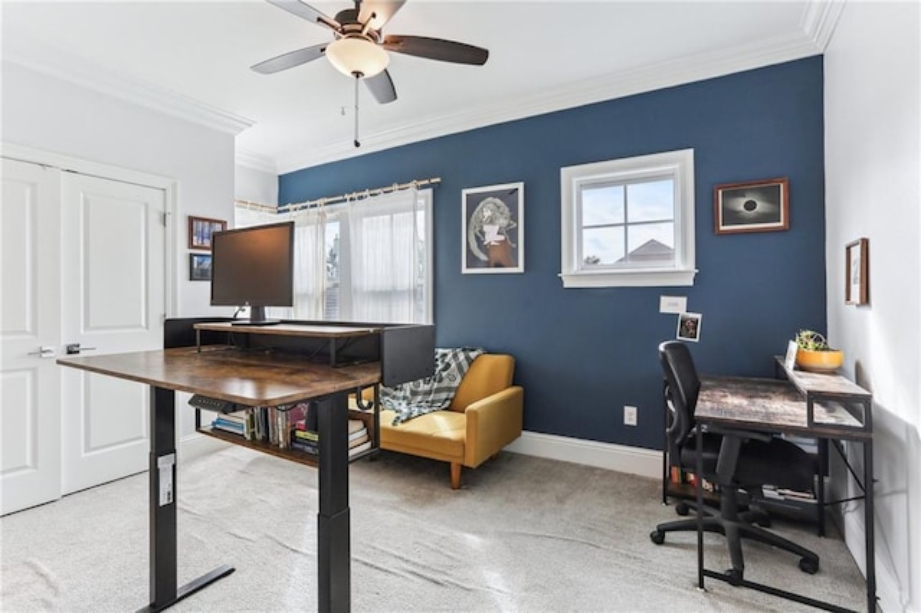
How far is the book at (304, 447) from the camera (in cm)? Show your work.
Edges: (291, 446), (318, 448)
Real span ≈ 8.7 cm
Span in pixels = √((318 − 291)² + (448 − 446)²) = 27 px
Focal length ≈ 450 px
Depth = focal length × real span ÷ span in pixels = 450 × 8.7 ÷ 27 = 145.0 cm
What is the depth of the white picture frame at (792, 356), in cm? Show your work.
Edges: (793, 340), (789, 369)
Real span ≈ 14.8 cm
Span in pixels = √((793 − 789)² + (369 − 340)²) = 29 px
Depth = focal length × real span ÷ span in pixels = 450 × 14.8 ÷ 29 = 229.7 cm
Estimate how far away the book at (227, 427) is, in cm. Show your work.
Edges: (211, 421), (244, 430)
Real span ≈ 12.3 cm
Span in pixels = √((244 − 211)² + (430 − 421)²) = 34 px
Depth = focal length × real span ÷ span in pixels = 450 × 12.3 ÷ 34 = 162.8 cm
